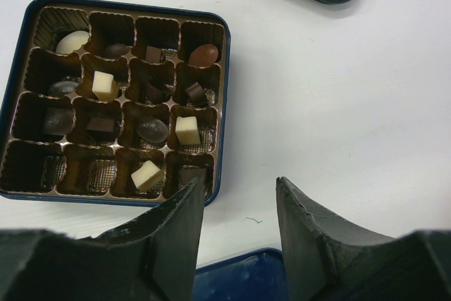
L/R of the brown gridded liner w.r.t. gripper = left
lens-to-brown gridded liner distance (millimetres) = 238
